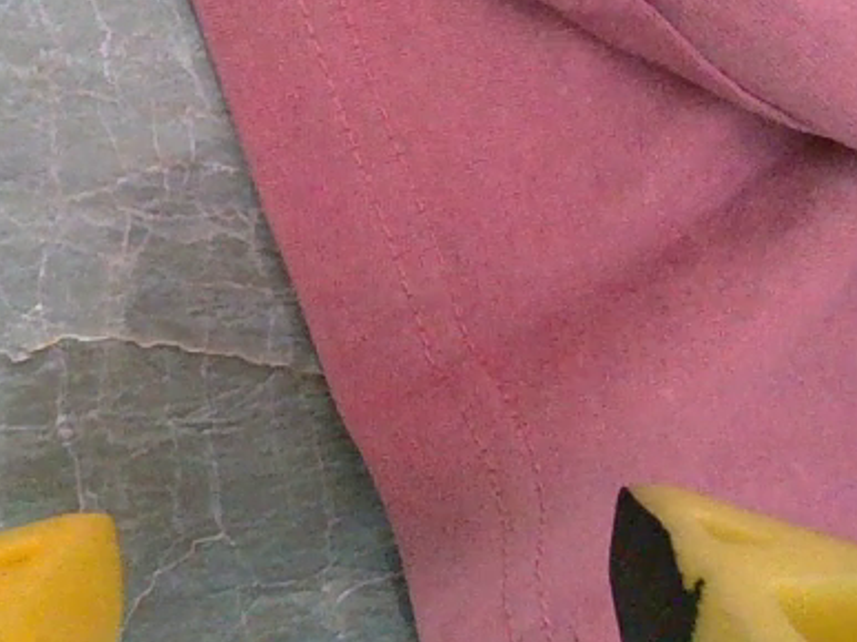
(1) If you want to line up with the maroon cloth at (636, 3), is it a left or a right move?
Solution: Right
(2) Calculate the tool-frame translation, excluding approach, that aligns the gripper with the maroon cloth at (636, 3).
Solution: 4.3 cm to the right / 4.2 cm up
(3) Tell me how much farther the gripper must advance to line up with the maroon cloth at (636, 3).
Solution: 6.9 cm
